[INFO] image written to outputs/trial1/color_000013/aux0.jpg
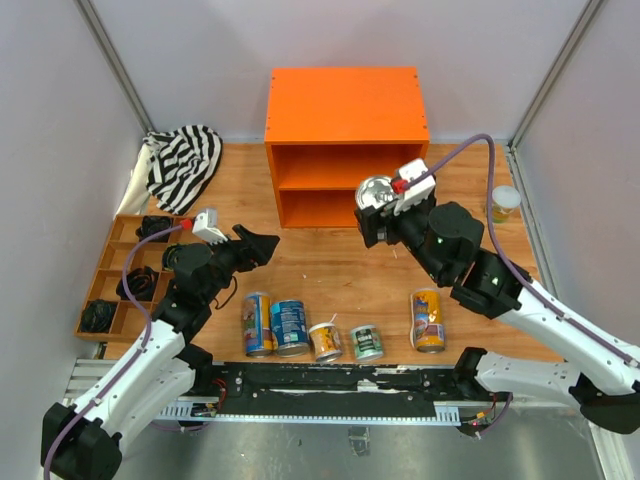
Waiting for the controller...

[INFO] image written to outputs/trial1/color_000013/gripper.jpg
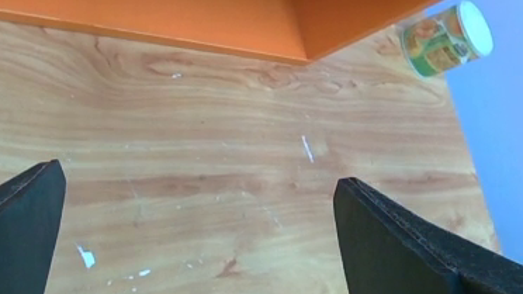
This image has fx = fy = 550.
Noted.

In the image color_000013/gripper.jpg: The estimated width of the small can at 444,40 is 0.070 meters.
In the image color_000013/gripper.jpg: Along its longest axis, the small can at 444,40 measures 0.106 meters.
